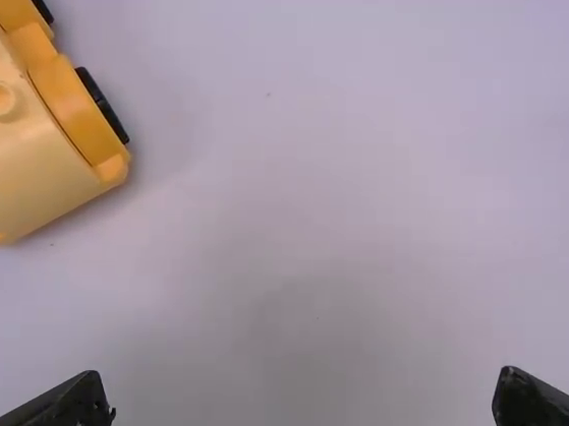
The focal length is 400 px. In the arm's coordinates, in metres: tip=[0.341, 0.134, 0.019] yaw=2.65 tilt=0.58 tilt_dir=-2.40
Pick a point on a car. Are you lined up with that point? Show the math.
Car: at (32, 139)
Going straight down, the gripper lands at: (269, 351)
Error right in the image ≈ -0.070 m
Error up in the image ≈ 0.065 m
Image right, in the arm's axes = (cos(yaw), sin(yaw)) = (cos(2.65), sin(2.65)) = (-0.882, 0.472)
Image up, in the arm's axes = (-sin(yaw), cos(yaw)) = (-0.472, -0.882)
Move = error right × image right + error up × image up = -0.070 × (-0.882, 0.472) + 0.065 × (-0.472, -0.882) = (0.031, -0.090) m
New position = tip + move = (0.341, 0.134) + (0.031, -0.090) = (0.372, 0.044) m
Distance to move = √(0.031² + (-0.090)²) = 0.095 m
Lined up (within 0.02 m)? 0.095 ≥ 0.02, so no
